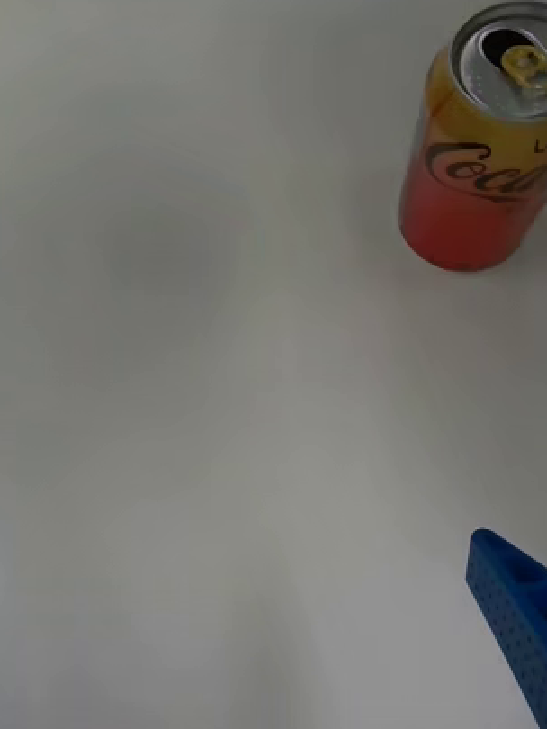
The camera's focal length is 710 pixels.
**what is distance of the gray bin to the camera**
Not in frame

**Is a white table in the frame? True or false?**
True

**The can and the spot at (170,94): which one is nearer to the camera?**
The can

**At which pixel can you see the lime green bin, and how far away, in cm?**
Can't see any lime green bin

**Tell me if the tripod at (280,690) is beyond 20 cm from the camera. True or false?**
Not visible

